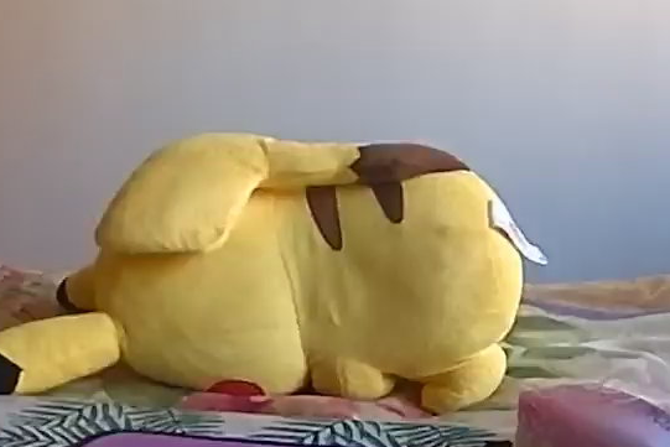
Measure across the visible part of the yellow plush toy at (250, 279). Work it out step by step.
Physical span ≈ 21.6 cm
Endpoints: (246, 381), (256, 136)
Span in pixels = √((256 - 246)² + (381 - 136)²) = 245 px
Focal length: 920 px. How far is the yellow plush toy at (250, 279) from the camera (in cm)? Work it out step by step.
Distance = focal length × physical span / span in pixels = 920 × 21.6 / 245 = 81.1 cm
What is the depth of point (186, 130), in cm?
183.1
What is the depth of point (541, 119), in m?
1.765
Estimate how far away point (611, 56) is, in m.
1.726
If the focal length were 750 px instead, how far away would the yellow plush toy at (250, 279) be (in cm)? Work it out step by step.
Distance = focal length × physical span / span in pixels = 750 × 21.6 / 245 = 66.1 cm
